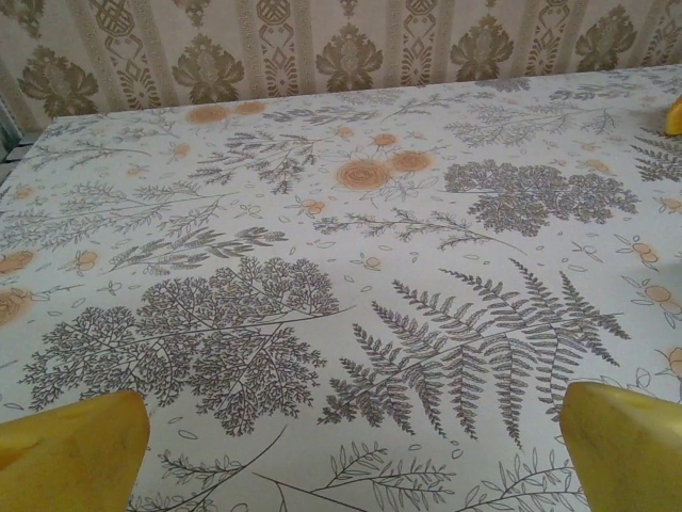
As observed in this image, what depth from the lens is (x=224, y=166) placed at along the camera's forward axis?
1.078ft

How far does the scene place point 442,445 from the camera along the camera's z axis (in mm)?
170

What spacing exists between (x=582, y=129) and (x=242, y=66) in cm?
32.4

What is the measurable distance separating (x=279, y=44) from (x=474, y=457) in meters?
0.391

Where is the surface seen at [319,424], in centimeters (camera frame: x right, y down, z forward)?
(-1.1, 7.2, 17.8)

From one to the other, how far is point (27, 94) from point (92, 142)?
10.8cm

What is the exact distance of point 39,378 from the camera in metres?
0.197

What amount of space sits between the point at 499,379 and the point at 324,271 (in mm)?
110

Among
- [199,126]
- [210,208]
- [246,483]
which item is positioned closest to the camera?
[246,483]

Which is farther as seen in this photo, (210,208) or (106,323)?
(210,208)

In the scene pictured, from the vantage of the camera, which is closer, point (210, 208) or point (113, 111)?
point (210, 208)

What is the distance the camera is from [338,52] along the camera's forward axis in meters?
0.417

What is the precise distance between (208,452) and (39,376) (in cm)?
9.8

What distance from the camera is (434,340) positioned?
0.207 meters

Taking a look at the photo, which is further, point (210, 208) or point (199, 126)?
point (199, 126)

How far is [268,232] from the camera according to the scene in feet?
0.885

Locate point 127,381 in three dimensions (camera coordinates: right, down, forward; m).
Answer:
(-0.103, 0.059, 0.194)

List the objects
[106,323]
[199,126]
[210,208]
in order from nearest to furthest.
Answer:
1. [106,323]
2. [210,208]
3. [199,126]

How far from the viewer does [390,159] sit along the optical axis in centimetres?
33.1

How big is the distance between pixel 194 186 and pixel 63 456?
266 millimetres

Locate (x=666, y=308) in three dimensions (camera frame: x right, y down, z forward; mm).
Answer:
(170, 28, 217)

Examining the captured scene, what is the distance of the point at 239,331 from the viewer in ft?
0.703

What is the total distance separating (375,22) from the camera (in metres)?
0.403
